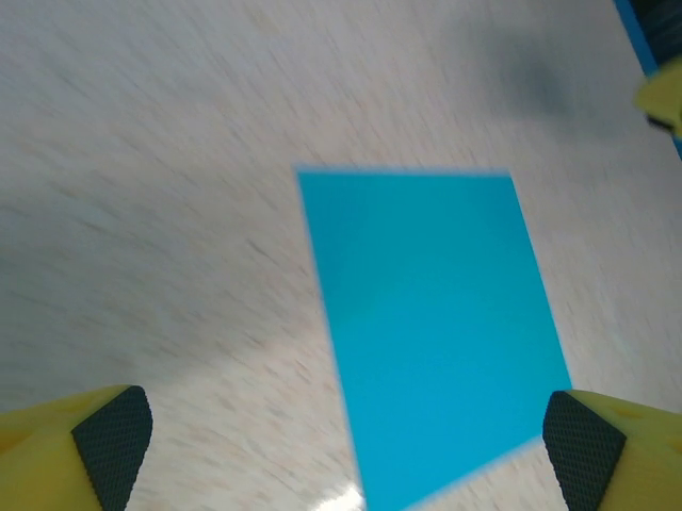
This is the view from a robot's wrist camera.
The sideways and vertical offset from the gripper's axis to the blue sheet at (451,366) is 6 centimeters right and 10 centimeters down.
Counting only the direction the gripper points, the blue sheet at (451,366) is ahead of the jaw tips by 13 centimeters.
